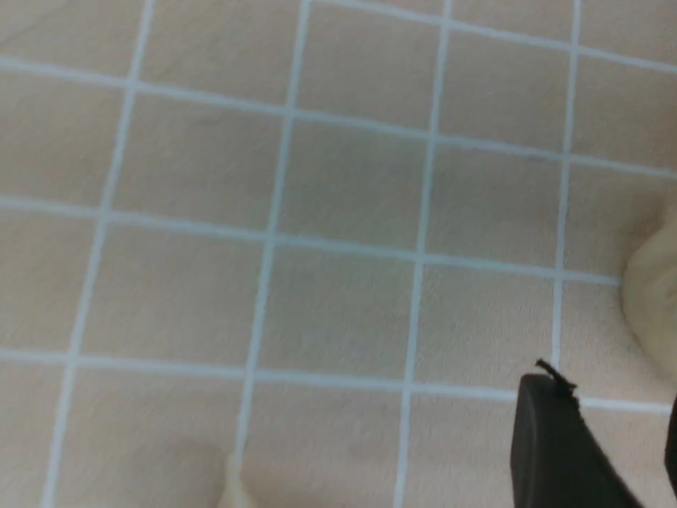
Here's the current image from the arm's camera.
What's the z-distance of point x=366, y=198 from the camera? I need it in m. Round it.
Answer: 0.21
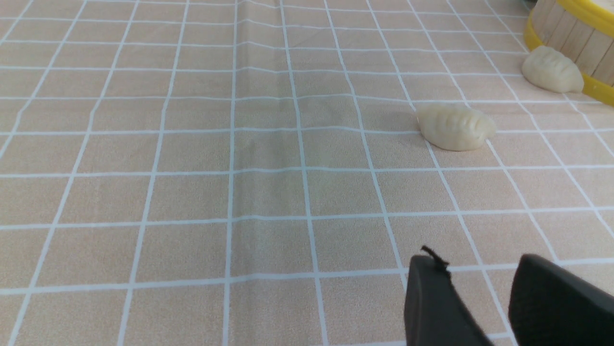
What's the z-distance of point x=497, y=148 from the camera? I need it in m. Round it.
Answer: 0.33
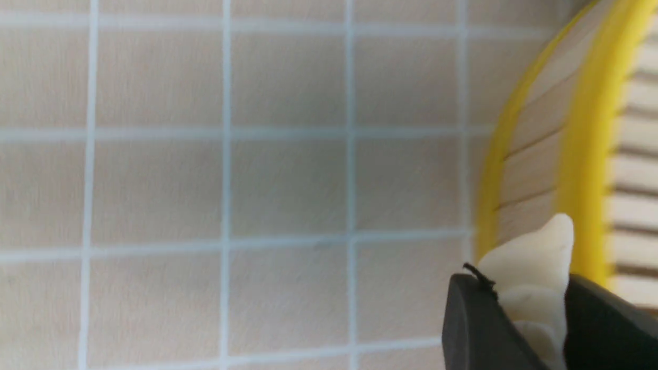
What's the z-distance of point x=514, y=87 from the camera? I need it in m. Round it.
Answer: 0.20
